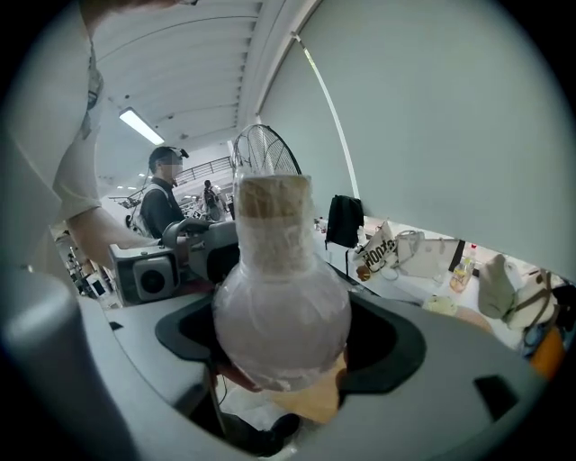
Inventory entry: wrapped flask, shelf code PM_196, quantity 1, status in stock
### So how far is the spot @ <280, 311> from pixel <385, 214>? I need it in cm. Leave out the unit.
124.0

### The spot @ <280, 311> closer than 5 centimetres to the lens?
No

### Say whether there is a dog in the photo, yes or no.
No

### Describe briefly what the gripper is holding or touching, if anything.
a rounded, plastic-wrapped flask-like container

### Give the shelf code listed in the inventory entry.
PM_196

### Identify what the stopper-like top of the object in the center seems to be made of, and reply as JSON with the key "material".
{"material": "cork"}

